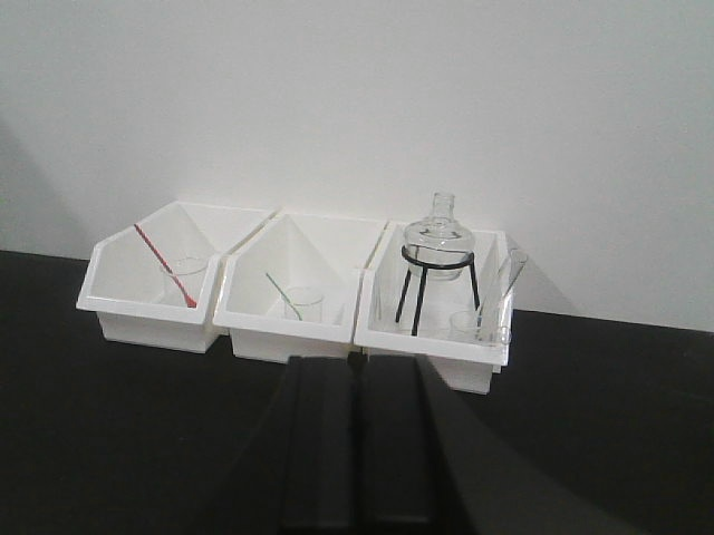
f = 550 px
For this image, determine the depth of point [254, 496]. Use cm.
It's roughly 7.3 cm from the lens.
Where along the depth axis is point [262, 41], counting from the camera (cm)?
Maybe 68.9 cm.
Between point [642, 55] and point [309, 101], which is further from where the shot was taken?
Point [309, 101] sits farther back.
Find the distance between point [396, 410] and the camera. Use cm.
9.7 cm from the camera.
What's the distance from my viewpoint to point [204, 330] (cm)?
Maybe 60.8 cm.
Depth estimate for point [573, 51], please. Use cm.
It's about 62.3 cm away.
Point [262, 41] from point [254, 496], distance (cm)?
I'd say 69.0 cm.
